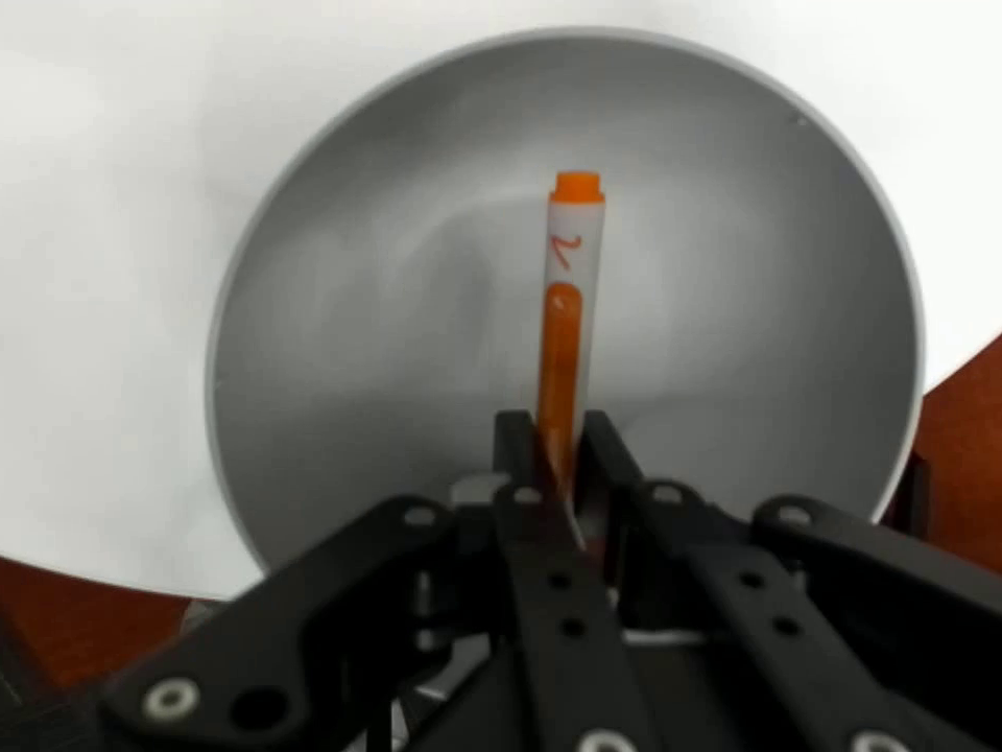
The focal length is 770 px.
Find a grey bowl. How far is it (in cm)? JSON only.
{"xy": [375, 348], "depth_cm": 22.1}
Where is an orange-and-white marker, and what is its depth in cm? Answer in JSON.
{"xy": [574, 200], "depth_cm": 14.1}
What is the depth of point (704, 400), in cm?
22.4
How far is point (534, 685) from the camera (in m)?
0.076
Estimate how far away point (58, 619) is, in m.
1.103
